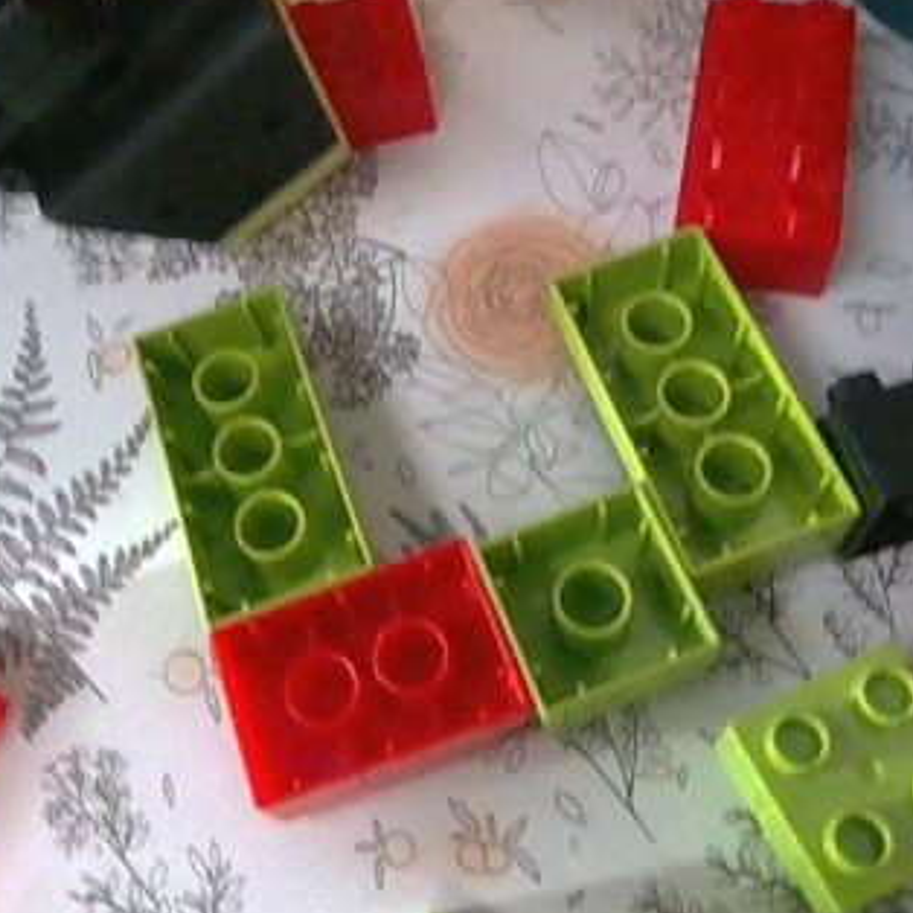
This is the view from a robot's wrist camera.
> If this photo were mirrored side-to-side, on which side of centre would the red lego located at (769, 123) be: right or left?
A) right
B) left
B
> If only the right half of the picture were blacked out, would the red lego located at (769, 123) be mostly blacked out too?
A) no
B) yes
B
